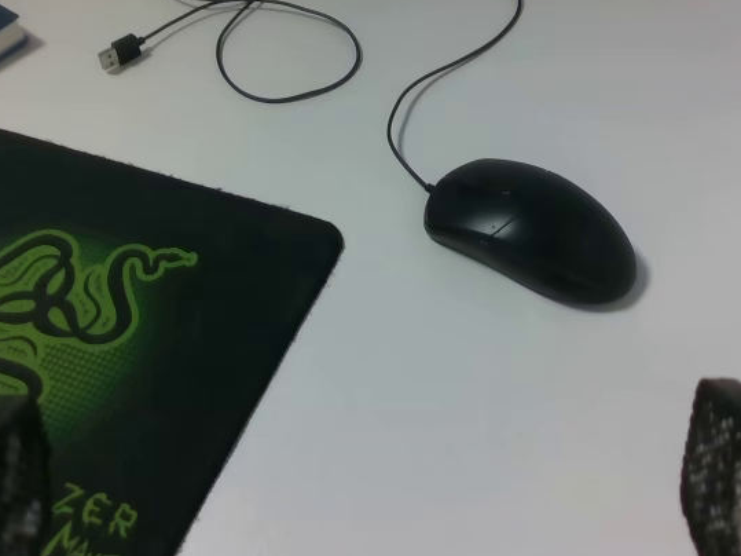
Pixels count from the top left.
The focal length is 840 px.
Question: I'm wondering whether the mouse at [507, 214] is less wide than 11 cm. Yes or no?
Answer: Yes.

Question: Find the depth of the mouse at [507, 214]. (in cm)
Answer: 42.1 cm.

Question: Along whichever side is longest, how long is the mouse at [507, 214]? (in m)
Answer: 0.111 m.

